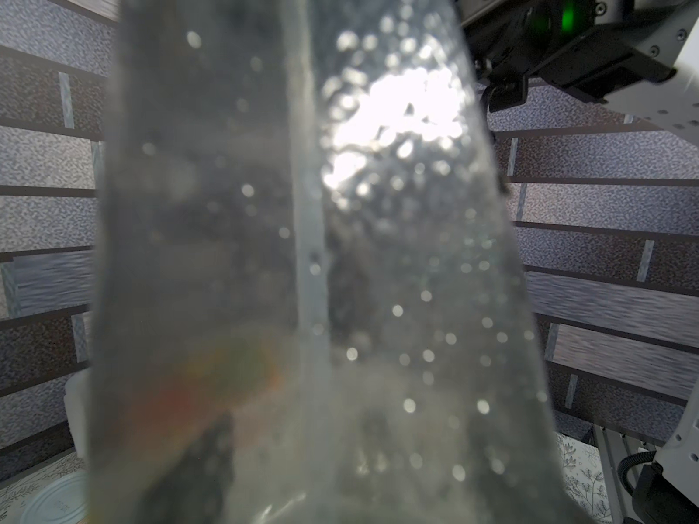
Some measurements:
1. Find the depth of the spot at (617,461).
That's 20.1 inches.
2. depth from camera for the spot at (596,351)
Its depth is about 22.7 inches.
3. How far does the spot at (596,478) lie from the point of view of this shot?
Depth: 18.5 inches.
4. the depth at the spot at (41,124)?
Estimated at 16.5 inches.
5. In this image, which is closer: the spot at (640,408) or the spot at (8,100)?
The spot at (8,100) is nearer the lens.
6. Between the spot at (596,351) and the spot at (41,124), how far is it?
39.4 inches
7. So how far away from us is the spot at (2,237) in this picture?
Approximately 15.8 inches.
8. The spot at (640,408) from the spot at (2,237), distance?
About 42.2 inches apart.
